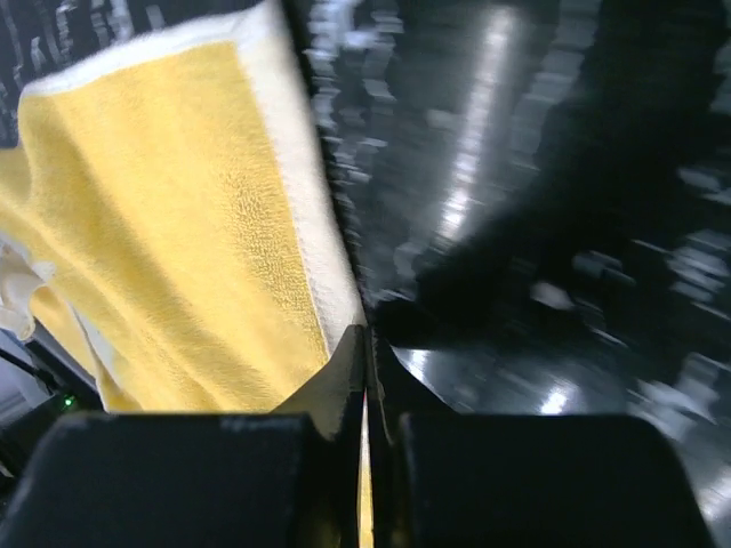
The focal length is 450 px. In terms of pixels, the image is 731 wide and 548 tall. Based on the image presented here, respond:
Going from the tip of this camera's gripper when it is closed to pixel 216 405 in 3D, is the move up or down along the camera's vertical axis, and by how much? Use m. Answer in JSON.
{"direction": "down", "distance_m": 0.050}

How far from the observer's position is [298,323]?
16.2cm

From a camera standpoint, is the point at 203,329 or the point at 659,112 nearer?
the point at 659,112

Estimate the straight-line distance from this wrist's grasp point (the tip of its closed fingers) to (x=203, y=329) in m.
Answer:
0.095

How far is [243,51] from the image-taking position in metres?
0.122

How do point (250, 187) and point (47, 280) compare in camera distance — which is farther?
point (47, 280)

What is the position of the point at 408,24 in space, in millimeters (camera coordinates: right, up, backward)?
(8, 55, -96)

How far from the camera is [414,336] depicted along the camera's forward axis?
141mm

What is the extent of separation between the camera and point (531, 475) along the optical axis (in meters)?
0.031

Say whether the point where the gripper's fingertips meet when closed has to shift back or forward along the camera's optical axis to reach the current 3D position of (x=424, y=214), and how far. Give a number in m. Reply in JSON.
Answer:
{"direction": "back", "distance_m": 0.032}

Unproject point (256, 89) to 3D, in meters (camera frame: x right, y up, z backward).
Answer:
(-0.032, 0.053, -0.126)

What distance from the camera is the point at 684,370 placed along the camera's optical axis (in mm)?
98

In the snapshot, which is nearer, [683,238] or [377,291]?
[683,238]

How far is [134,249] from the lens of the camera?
209 mm

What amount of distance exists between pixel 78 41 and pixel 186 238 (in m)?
0.084

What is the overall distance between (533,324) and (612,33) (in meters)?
0.066

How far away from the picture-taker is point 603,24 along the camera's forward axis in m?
0.078

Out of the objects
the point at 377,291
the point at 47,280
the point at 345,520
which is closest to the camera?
the point at 345,520

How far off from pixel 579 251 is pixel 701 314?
0.027 m

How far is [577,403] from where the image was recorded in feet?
0.386

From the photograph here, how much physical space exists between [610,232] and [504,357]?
0.047 m

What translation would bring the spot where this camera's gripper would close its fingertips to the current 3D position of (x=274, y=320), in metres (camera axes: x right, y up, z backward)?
(-0.034, 0.004, -0.020)

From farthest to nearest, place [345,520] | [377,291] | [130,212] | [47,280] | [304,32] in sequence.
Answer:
[47,280] → [130,212] → [377,291] → [304,32] → [345,520]

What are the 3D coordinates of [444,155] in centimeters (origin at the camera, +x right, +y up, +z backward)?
(1.8, 2.9, -10.6)

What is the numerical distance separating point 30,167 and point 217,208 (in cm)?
12.4

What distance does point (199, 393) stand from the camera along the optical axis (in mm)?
246

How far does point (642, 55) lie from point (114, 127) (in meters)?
0.180
